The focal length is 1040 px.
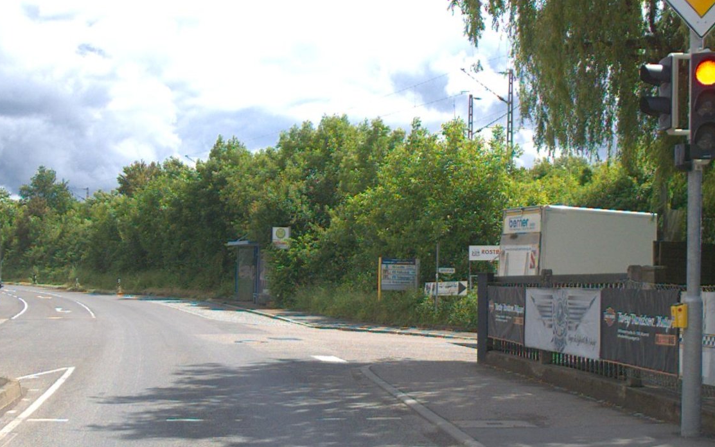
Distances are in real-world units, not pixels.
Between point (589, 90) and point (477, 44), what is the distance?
7.20ft

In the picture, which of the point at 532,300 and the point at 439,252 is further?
the point at 439,252

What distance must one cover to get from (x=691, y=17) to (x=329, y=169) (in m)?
38.8

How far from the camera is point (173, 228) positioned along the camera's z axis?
7054 cm

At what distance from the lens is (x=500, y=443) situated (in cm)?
901

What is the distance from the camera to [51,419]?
10.4 m

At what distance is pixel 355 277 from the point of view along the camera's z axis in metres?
41.6

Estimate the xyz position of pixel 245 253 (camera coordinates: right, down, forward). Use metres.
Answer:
(-5.79, 1.46, 53.45)

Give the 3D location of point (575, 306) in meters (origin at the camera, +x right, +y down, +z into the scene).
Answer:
(2.74, 1.01, 13.30)

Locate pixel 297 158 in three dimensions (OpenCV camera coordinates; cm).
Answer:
(-284, -293, 4931)

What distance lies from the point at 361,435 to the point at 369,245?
28.9 metres

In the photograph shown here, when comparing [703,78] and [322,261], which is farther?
[322,261]

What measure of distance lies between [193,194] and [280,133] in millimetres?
11940

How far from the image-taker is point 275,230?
4567cm

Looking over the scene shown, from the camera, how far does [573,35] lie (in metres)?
18.0

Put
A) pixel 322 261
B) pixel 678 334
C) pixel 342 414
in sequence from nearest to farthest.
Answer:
1. pixel 678 334
2. pixel 342 414
3. pixel 322 261

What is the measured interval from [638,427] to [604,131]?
1305 centimetres

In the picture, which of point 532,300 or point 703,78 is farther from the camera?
point 703,78

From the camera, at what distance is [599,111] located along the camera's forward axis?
1880cm

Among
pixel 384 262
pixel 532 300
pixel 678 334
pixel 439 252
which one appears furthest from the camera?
pixel 384 262

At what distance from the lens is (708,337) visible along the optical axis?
972 centimetres

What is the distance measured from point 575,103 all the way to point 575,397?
6235 millimetres

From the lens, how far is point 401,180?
37294mm
